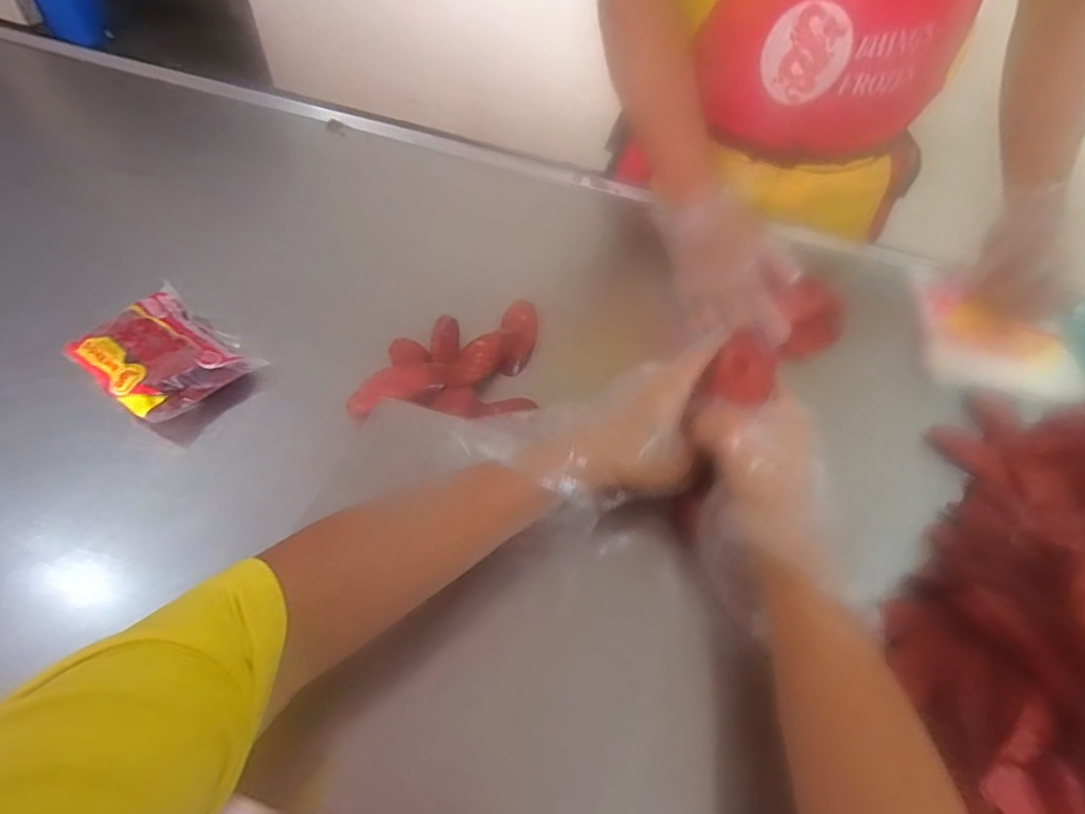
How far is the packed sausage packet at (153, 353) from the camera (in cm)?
54.4
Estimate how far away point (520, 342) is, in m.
0.612
